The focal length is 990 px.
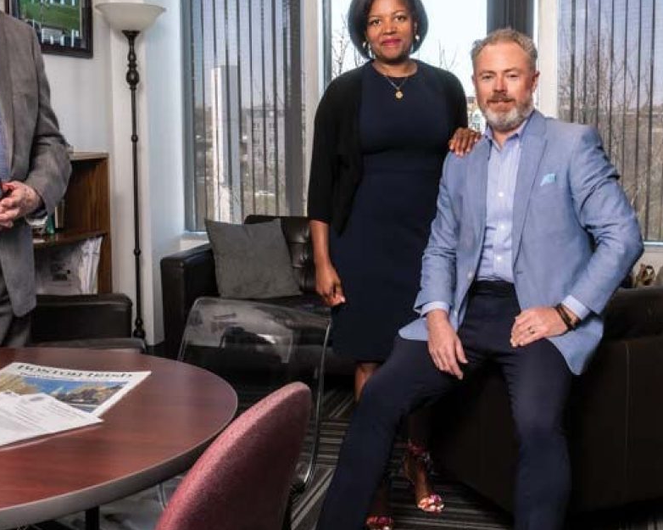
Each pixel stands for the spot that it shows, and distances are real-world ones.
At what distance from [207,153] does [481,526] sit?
3264 mm

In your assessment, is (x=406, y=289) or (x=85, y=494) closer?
(x=85, y=494)

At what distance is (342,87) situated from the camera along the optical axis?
2.84 m

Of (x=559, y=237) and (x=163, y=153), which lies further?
(x=163, y=153)

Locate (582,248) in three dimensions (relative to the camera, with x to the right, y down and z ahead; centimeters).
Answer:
(65, -4, 254)

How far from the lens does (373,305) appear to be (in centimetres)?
284

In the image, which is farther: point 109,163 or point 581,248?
point 109,163

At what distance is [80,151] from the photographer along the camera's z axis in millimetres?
4830

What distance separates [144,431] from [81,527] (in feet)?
2.89

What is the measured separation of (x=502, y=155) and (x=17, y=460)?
159 centimetres

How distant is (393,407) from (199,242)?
3359 mm

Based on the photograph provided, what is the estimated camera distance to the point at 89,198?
472 centimetres

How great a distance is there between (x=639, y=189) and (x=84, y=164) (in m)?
2.82

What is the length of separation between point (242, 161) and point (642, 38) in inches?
90.0

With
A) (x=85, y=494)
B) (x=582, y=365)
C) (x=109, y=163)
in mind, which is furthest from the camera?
(x=109, y=163)

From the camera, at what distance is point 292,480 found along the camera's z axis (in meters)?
1.52

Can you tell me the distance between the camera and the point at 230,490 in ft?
4.08

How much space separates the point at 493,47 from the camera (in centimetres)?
251

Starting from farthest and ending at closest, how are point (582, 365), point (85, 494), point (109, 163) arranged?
point (109, 163) > point (582, 365) > point (85, 494)

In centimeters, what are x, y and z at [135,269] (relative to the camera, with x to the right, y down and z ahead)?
(-104, 2, 530)

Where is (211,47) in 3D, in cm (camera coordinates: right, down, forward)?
(-68, -124, 564)

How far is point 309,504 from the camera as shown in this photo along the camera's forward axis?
3.25 m

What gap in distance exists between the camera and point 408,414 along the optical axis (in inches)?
102
